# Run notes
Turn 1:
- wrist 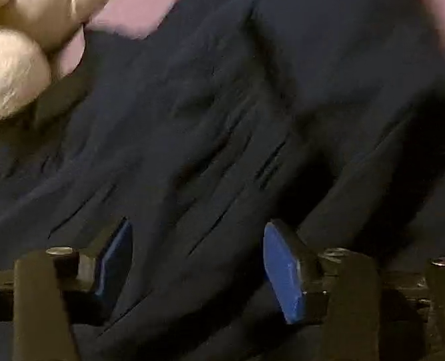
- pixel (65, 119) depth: 45.8 cm.
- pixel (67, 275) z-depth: 9.3 cm.
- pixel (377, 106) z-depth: 17.6 cm.
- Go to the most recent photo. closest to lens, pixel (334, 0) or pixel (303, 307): Pixel (303, 307).
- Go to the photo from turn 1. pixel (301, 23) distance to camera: 22.4 cm.
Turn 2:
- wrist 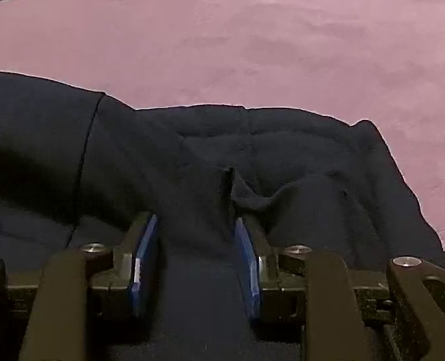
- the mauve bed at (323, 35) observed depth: 36.6 cm.
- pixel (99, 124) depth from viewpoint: 15.0 cm.
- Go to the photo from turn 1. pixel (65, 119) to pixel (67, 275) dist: 39.2 cm.
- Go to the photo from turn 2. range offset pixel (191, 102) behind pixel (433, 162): 6.9 cm.
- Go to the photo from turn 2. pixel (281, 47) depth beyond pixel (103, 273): 25.9 cm.
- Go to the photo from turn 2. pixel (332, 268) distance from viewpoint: 9.2 cm.
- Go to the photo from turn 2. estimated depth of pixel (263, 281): 9.8 cm.
